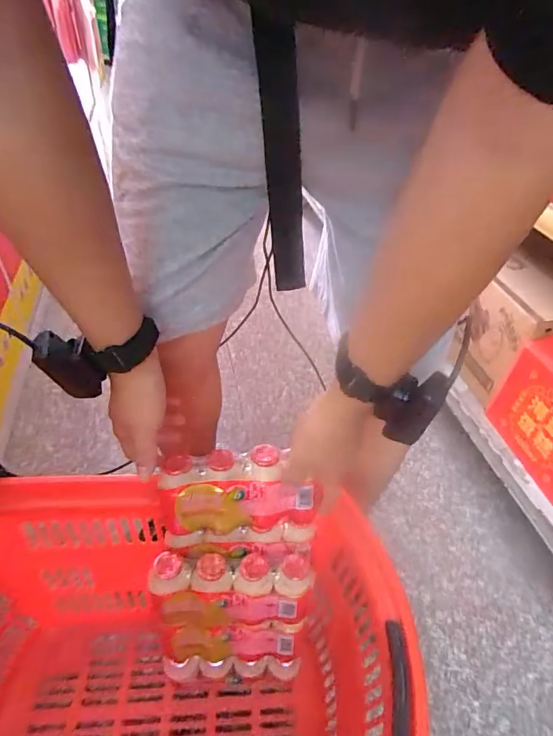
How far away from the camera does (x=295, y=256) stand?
1.396ft

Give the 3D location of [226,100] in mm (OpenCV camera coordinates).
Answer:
(-42, -227, 376)

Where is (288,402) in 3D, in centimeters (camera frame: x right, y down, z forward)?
(3.1, 8.8, 107.3)

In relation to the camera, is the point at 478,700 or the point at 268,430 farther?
the point at 268,430

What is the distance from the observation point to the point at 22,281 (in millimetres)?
1180

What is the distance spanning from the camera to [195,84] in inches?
14.71

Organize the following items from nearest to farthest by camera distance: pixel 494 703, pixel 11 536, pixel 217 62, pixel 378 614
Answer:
pixel 217 62 < pixel 378 614 < pixel 11 536 < pixel 494 703

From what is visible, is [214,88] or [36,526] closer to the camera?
[214,88]

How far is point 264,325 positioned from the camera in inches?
50.04

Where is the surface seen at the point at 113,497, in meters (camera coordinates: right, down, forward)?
(-0.202, 0.163, 0.542)

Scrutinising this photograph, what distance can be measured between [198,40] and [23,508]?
1.662 feet

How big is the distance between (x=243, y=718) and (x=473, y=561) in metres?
0.485

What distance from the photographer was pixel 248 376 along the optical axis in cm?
111.9

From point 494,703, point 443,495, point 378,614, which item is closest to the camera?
point 378,614

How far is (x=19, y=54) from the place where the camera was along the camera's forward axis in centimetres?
25.1

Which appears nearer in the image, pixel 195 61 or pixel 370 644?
pixel 195 61

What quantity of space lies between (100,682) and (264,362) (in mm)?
756

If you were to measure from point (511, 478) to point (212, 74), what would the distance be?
2.570ft

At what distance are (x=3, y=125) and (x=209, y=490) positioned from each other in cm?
33.4

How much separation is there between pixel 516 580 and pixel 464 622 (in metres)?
0.145

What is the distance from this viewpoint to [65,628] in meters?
0.626

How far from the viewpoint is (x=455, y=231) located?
246 millimetres

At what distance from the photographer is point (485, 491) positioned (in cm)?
90.4
